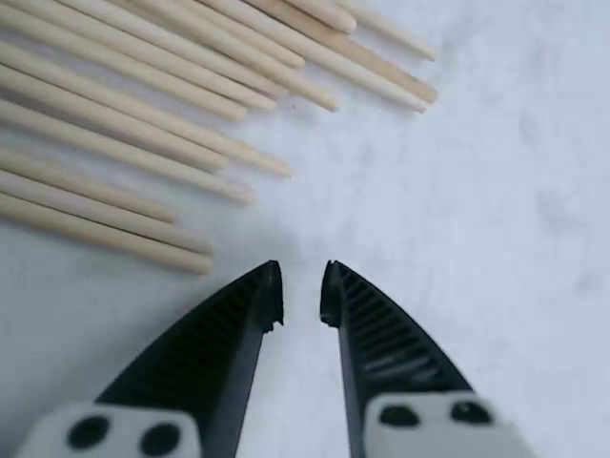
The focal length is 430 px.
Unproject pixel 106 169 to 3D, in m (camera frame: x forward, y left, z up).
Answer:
(0.133, 0.064, 0.018)

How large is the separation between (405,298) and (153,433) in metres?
0.11

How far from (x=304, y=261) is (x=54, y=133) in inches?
3.35

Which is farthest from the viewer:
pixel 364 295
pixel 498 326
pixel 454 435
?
pixel 498 326

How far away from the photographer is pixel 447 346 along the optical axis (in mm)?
165

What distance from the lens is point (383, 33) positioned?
154 mm

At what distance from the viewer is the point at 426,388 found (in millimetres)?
84

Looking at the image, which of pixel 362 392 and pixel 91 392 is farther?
pixel 91 392

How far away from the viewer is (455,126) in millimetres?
166

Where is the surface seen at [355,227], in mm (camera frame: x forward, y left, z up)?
(155, -15, 1)

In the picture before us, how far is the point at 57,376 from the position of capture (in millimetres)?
128

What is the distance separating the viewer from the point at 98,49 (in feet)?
0.42

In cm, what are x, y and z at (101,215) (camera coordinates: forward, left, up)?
(12.8, 6.3, 0.4)

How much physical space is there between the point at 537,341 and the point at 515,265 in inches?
1.30

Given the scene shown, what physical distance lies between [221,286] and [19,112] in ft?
0.25

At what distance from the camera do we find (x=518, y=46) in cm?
17.2

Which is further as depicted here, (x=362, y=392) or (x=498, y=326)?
(x=498, y=326)

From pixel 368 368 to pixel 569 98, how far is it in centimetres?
15.5

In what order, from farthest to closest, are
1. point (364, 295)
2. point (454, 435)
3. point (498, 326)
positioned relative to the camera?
point (498, 326) > point (364, 295) > point (454, 435)

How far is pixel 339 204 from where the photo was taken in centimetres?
15.3

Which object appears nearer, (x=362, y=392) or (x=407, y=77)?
(x=362, y=392)

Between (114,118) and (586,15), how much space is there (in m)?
0.19

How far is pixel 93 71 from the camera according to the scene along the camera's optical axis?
0.13m
